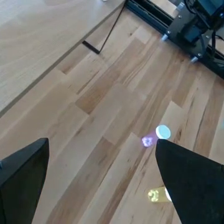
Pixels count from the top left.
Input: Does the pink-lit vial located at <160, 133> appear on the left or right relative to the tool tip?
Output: right
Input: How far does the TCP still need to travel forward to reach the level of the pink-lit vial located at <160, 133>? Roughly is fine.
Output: 9 inches
